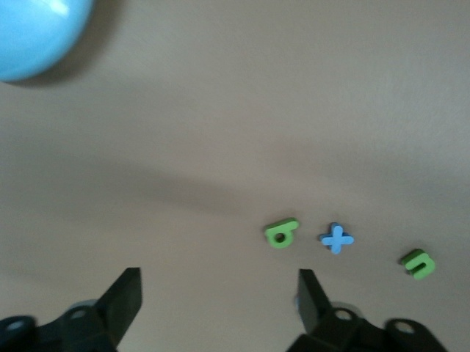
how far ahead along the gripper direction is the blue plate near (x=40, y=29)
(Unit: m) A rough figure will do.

Moving straight along its axis, the tool tip reaches the level of the blue plate near (x=40, y=29) after 0.10 m.

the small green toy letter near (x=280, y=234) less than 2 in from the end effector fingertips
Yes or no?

no

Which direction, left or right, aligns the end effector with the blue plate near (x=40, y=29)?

Measured against the claw, the blue plate near (x=40, y=29) lies left.

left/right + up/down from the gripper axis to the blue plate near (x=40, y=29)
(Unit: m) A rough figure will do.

In the end effector's frame, pointing the fingers straight at the blue plate near (x=40, y=29) calls for a shift of 0.16 m to the left and 0.18 m up.

